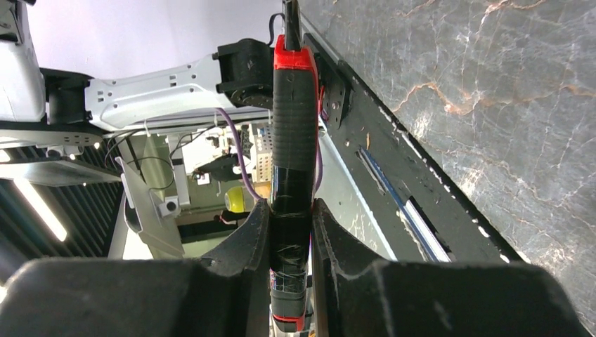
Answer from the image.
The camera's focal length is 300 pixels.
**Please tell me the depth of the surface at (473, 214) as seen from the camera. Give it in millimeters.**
209 millimeters

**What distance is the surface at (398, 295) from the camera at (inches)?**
1.3 inches

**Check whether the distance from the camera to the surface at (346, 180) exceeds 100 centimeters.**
nope

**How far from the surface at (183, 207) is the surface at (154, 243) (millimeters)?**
176 millimeters

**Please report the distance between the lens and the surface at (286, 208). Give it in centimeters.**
11.7 centimeters

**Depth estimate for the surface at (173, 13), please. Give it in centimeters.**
63.2 centimeters

